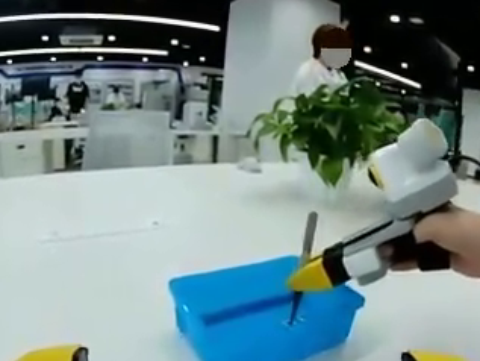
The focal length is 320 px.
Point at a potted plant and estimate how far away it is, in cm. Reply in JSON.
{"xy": [339, 125], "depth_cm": 70.3}
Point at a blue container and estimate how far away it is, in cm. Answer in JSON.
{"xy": [232, 310], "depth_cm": 34.4}
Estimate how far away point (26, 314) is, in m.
0.286
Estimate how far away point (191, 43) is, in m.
4.872
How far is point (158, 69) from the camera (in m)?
4.880
